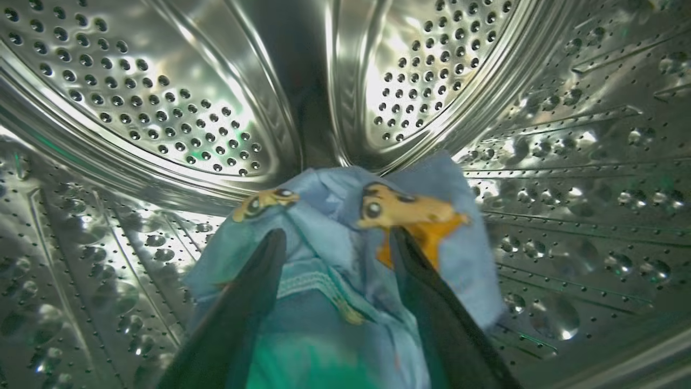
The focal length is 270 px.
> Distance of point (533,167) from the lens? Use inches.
9.1
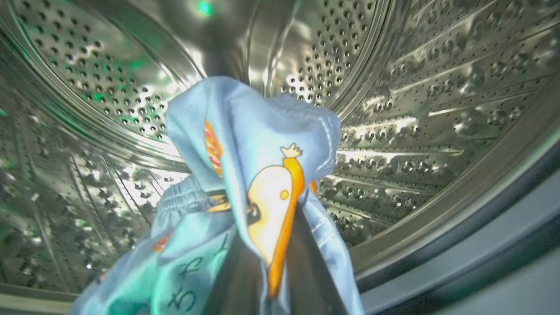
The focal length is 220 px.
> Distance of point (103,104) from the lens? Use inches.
12.5
